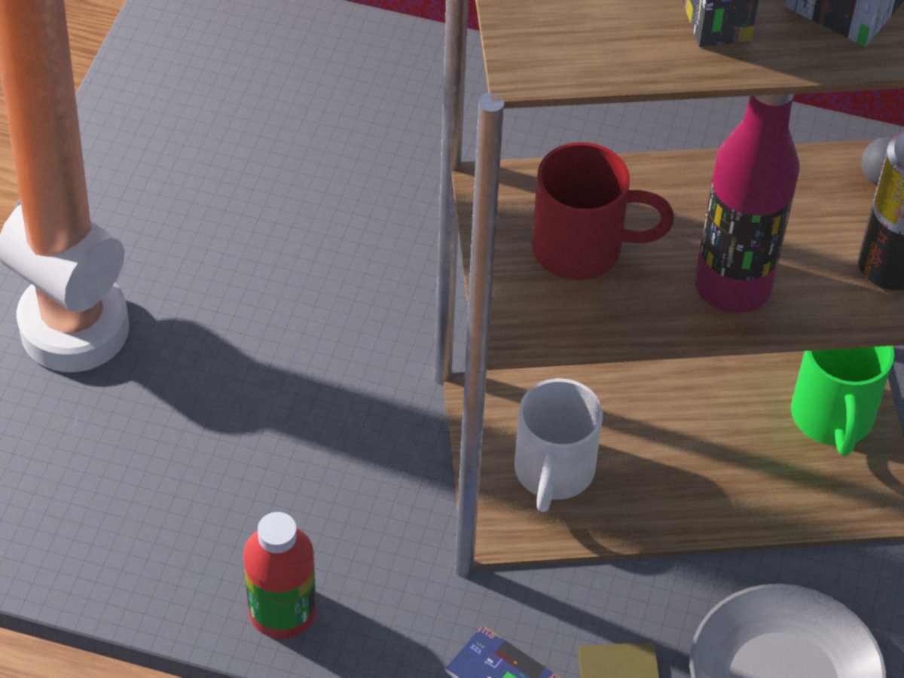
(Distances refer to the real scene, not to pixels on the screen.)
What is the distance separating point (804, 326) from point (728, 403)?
1.031ft

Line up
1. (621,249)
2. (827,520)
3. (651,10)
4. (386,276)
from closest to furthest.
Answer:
(651,10), (621,249), (827,520), (386,276)

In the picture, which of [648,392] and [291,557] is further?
[648,392]

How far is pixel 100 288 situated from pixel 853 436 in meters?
0.66

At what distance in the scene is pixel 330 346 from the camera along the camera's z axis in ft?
6.67

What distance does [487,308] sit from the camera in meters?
1.59

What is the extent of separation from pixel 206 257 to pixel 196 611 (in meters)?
0.38

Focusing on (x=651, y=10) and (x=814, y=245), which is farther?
(x=814, y=245)

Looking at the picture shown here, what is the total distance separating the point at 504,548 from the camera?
1.90 meters

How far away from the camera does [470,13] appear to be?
2.26m

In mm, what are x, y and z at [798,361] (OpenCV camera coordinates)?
(314, 21, 2026)

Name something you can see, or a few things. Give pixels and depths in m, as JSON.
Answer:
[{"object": "bottle", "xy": [749, 208], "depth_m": 1.598}]

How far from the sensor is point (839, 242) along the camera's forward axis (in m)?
1.74

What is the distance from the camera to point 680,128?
2203mm

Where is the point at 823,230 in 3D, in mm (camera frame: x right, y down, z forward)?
(290, -84, 1746)

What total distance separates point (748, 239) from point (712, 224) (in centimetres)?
3.0

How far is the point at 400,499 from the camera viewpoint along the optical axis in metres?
1.93

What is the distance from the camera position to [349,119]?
86.56 inches
